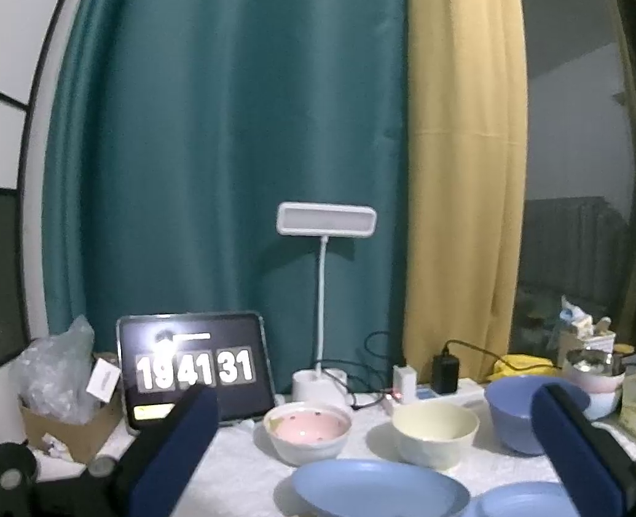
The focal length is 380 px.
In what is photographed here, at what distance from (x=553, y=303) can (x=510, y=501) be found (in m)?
0.849

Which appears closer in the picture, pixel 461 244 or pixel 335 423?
pixel 335 423

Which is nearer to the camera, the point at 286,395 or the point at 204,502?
the point at 204,502

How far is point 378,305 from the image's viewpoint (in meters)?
0.699

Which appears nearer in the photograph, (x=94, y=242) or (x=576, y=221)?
(x=94, y=242)

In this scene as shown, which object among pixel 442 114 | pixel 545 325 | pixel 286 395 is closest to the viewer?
pixel 442 114

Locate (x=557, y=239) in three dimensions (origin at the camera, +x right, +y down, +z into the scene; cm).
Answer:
(84.2, -7.9, 114.4)

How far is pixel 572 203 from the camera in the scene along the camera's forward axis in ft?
3.705

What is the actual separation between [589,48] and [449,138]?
117.2cm

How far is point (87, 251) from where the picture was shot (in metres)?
0.592

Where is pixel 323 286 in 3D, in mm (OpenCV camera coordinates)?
(9, 46, 612)

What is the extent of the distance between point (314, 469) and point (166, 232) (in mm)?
445

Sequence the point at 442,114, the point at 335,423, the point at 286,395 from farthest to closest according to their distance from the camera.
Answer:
the point at 286,395, the point at 442,114, the point at 335,423

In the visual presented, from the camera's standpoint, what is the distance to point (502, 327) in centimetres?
66.9

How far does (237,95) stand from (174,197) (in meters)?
0.207

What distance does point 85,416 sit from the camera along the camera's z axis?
399 mm

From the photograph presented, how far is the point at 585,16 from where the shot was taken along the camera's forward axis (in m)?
1.030

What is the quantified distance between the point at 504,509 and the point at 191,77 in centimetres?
78.5

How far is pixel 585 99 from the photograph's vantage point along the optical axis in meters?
1.082

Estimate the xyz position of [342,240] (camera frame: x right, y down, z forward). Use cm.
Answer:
(4.2, -3.1, 64.5)

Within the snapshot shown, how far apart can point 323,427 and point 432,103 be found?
55.7 centimetres

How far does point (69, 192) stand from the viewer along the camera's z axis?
534 mm

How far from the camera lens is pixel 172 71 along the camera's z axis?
0.573 meters
